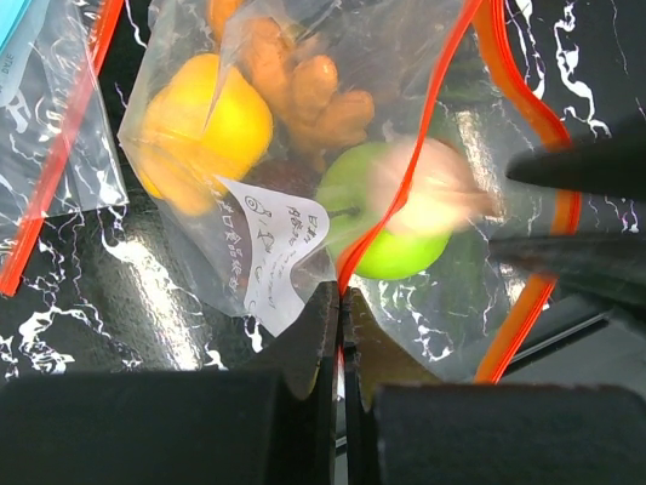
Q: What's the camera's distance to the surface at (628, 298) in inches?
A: ~6.0 inches
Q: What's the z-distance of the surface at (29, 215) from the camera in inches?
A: ~12.9 inches
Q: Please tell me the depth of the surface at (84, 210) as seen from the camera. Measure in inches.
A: ~13.2 inches
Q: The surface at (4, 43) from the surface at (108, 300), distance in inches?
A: ~7.0 inches
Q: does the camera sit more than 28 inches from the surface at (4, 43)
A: no
